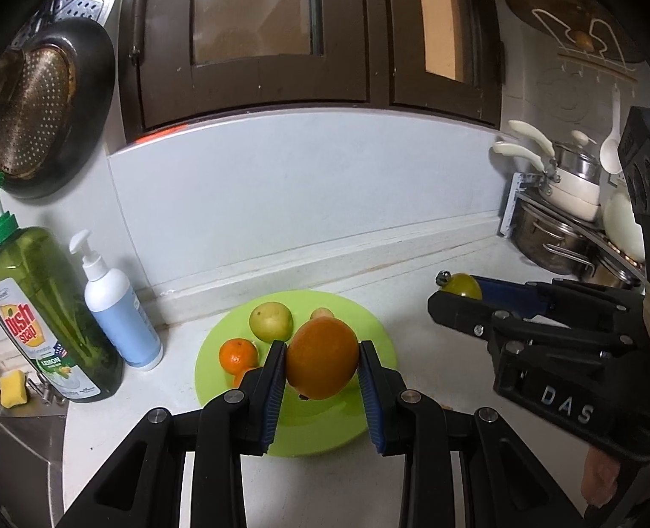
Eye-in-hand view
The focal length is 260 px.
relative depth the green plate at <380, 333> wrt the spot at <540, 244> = -12.7 cm
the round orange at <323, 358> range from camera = 9.9 cm
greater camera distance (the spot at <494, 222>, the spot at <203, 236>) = the spot at <494, 222>
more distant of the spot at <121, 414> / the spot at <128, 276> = the spot at <128, 276>
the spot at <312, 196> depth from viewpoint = 34.3 cm
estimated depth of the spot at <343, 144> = 32.1 cm
